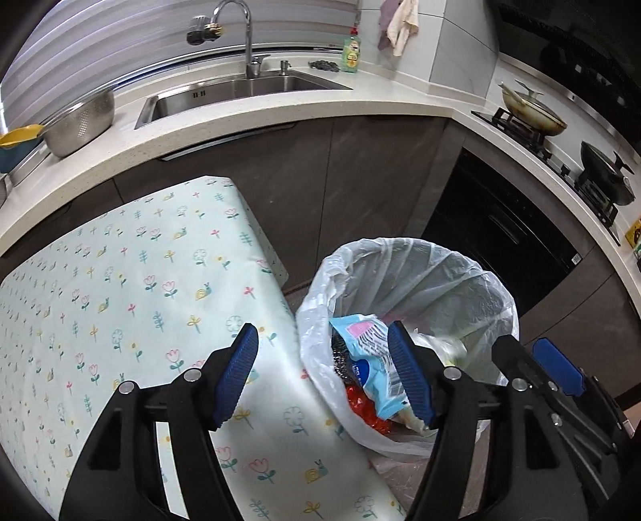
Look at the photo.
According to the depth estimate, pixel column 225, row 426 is 6.0 in from the camera.
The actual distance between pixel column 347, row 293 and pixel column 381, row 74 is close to 41.1 in.
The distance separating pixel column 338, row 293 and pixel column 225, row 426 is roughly 6.0 in.
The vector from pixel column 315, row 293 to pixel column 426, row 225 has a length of 39.4 in.
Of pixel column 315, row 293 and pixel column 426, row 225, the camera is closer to pixel column 315, row 293.
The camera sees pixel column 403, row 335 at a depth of 4.1 in.
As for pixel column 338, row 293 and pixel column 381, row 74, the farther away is pixel column 381, row 74.
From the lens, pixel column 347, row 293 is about 12.0 in away.
